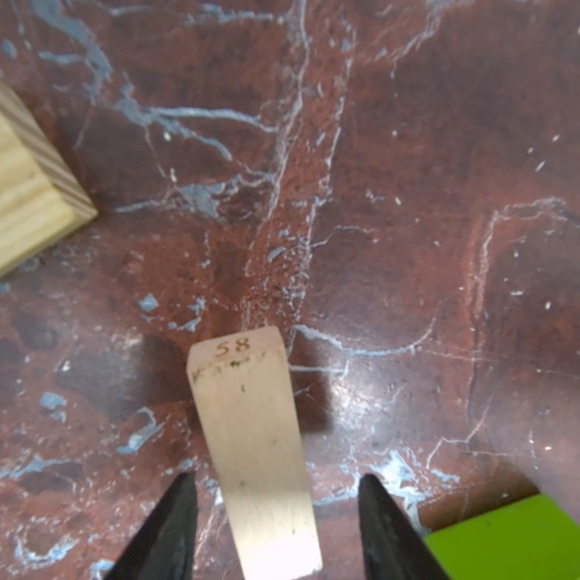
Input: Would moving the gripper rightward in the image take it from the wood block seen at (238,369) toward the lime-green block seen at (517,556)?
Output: Yes.
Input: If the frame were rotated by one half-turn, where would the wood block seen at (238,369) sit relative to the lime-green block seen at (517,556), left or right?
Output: Right.
